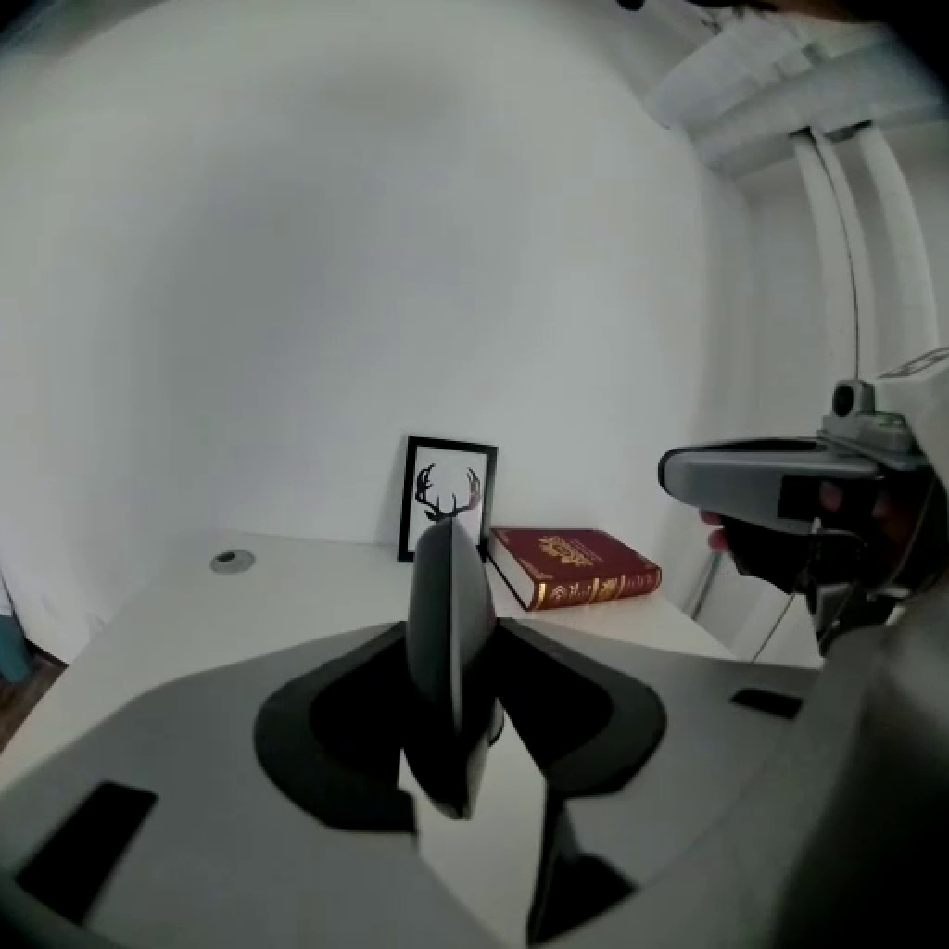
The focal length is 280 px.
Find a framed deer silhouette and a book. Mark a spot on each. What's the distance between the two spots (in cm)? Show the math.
Framed deer silhouette: pixel (447, 475), depth ≈ 45.4 cm
Book: pixel (549, 568), depth ≈ 38.1 cm
Difference across the image ≈ 19.9 cm
Depth difference = 45.4 − 38.1 = 7.3 cm
Distance = √(difference across the image² + depth difference²) = √(19.9² + 7.3²) = 21.2 cm
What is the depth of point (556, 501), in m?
0.522
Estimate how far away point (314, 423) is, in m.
0.410
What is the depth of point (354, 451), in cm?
43.4
